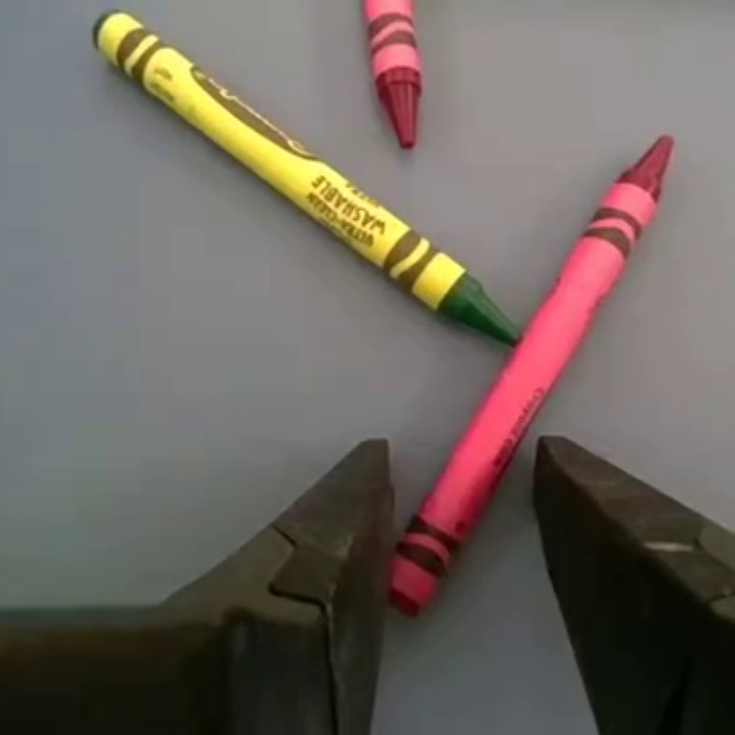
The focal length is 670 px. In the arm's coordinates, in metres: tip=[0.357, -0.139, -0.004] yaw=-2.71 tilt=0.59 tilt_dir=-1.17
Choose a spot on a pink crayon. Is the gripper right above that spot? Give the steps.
Pink crayon: pixel (533, 388)
Where the gripper would land: (462, 479)
Gap right in the picture ~ 0.011 m
Gap up in the picture ~ 0.014 m
Picture right, in the arm's axes = (cos(yaw), sin(yaw)) = (cos(-2.71), sin(-2.71)) = (-0.908, -0.418)
Picture up, in the arm's axes = (-sin(yaw), cos(yaw)) = (0.418, -0.908)
Move = gap right * picture right + gap up * picture up = 0.011 * (-0.908, -0.418) + 0.014 * (0.418, -0.908) = (-0.004, -0.017) m
New position = tip + move = (0.357, -0.139) + (-0.004, -0.017) = (0.353, -0.156) m
Length of the move = sqrt((-0.004)**2 + (-0.017)**2) = 0.017 m
Lined up (within 0.02 m)? 0.017 < 0.02, so yes
